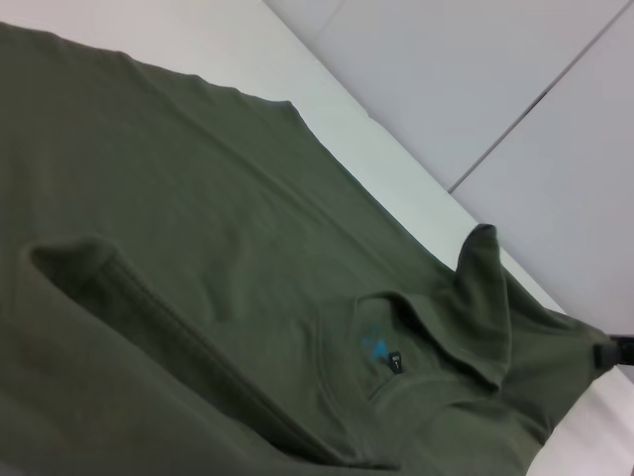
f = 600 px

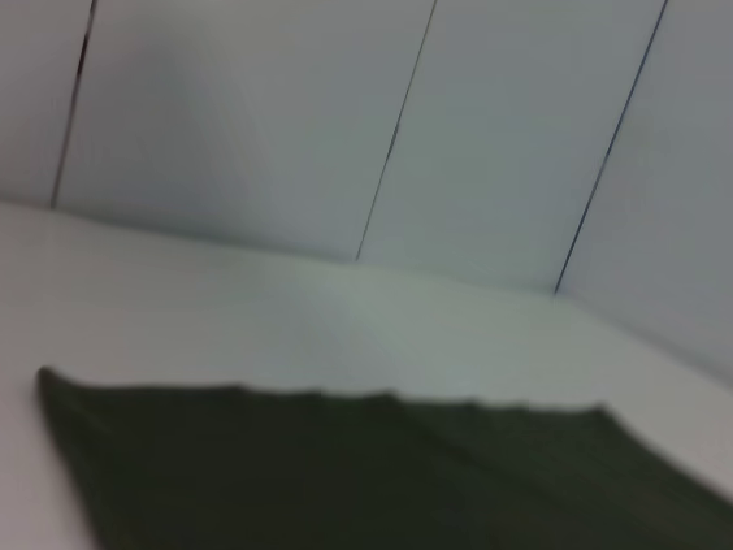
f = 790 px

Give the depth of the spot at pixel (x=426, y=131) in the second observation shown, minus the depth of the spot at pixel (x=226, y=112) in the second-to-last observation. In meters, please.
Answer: 0.479
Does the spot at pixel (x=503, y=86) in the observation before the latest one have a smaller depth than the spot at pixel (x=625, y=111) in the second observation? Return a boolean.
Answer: True
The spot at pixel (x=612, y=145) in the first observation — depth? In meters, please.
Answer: 0.850
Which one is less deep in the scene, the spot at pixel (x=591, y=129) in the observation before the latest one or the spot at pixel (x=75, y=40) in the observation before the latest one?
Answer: spot at pixel (x=75, y=40) in the observation before the latest one
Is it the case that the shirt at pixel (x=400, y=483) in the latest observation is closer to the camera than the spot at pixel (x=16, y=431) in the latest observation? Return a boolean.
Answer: False
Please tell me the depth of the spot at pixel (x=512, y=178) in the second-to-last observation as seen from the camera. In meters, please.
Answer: 0.921
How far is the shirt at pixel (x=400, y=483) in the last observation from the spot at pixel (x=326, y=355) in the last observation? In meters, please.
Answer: 0.203
